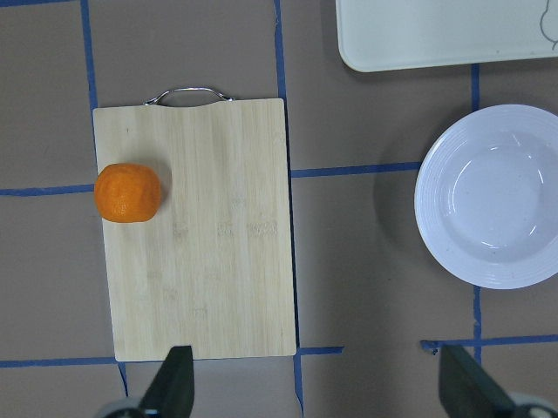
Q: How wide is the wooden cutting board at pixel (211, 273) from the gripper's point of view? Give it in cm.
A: About 24.1 cm
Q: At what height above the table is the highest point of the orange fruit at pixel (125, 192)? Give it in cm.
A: About 8.4 cm
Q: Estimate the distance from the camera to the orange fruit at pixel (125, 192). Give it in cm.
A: About 44.4 cm
